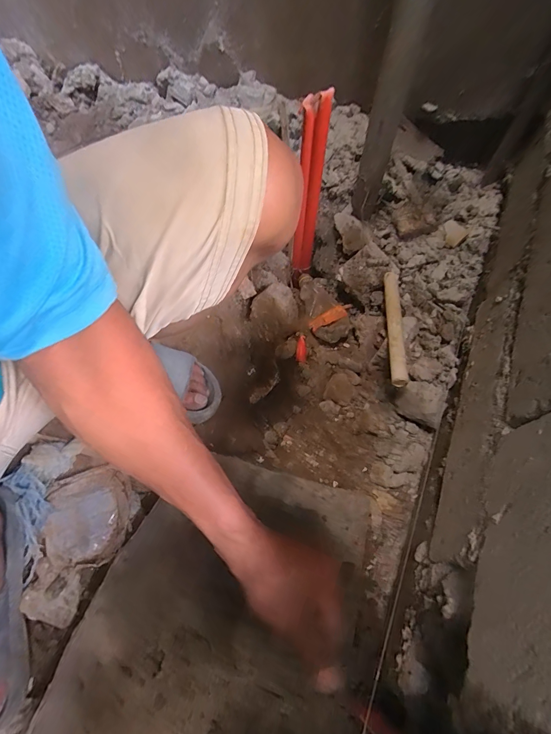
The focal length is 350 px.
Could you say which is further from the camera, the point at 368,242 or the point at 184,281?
the point at 368,242

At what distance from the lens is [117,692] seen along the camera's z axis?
1.384ft

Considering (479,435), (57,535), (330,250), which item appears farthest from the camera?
(330,250)

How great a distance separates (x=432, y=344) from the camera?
0.623 m

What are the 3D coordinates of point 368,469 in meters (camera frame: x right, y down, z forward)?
(0.152, 0.167, 0.570)

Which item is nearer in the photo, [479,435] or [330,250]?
[479,435]

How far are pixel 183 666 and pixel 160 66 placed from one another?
4.215ft

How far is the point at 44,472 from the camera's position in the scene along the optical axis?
1.701 ft

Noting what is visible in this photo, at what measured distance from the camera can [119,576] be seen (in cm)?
47.9

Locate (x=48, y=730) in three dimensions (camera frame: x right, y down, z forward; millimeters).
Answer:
(-261, 419, 404)

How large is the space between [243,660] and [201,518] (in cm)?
26.8

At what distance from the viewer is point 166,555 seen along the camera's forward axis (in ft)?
1.612

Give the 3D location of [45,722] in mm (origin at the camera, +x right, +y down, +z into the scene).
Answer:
(-268, 414, 408)

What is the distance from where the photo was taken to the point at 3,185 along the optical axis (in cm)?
18.1

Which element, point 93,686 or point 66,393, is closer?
point 66,393

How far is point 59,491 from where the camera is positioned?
0.531 meters

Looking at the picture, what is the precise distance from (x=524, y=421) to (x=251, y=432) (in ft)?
1.331

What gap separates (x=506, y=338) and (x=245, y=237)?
1.196ft

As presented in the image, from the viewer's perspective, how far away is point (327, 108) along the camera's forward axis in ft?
1.719

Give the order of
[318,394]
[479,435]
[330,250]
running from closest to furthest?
[479,435] < [318,394] < [330,250]

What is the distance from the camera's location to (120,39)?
0.922 m

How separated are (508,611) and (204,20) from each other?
1170mm

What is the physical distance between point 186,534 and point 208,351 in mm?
315
